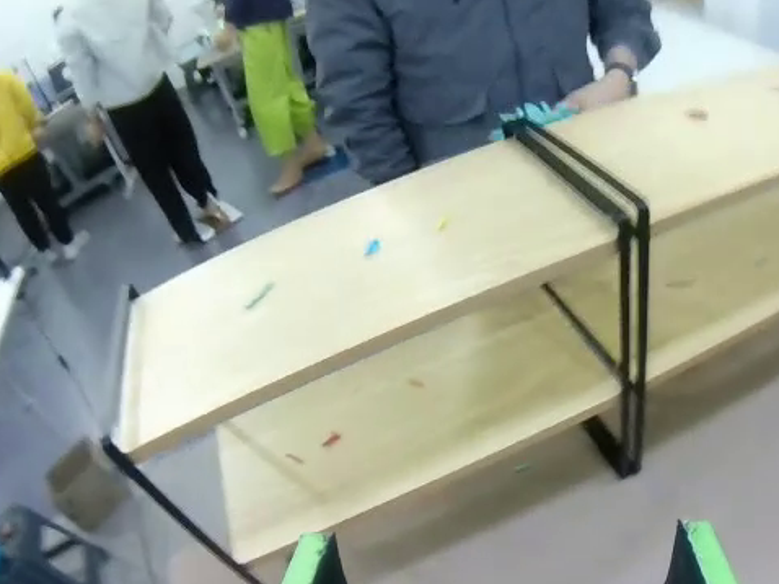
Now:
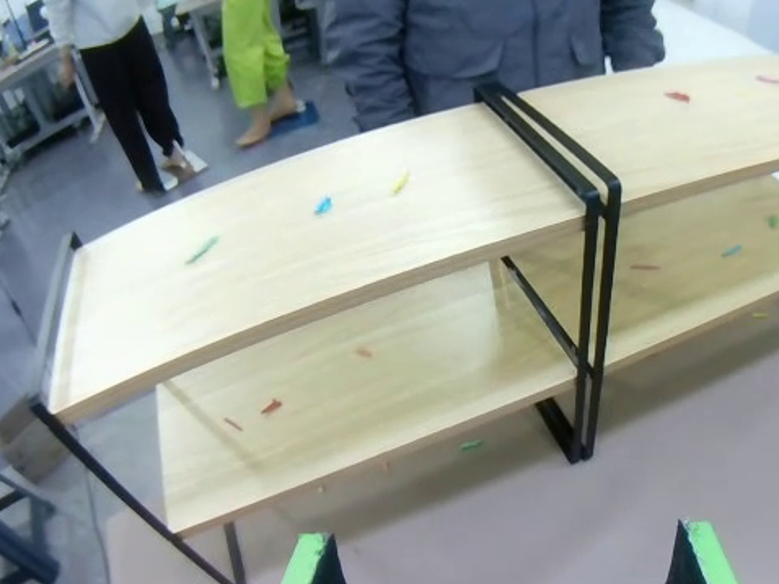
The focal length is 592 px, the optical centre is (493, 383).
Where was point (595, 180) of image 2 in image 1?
[624, 203]
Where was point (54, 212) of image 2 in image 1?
[94, 269]
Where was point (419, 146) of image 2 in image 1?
[455, 184]
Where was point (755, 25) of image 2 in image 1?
[766, 31]
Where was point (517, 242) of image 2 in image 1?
[555, 269]
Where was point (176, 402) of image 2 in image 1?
[238, 441]
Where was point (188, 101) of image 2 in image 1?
[217, 153]
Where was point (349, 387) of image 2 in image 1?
[404, 417]
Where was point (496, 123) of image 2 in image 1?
[527, 156]
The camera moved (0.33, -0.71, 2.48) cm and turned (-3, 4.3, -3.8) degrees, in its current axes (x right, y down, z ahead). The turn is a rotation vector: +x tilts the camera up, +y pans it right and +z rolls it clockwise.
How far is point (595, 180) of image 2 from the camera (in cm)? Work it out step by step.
In image 1: (624, 203)
Lens distortion: too large to triangulate
Depth ≈ 39.6 cm
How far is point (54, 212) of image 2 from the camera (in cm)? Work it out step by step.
In image 1: (94, 269)
Lens distortion: too large to triangulate
Depth ≈ 269.6 cm
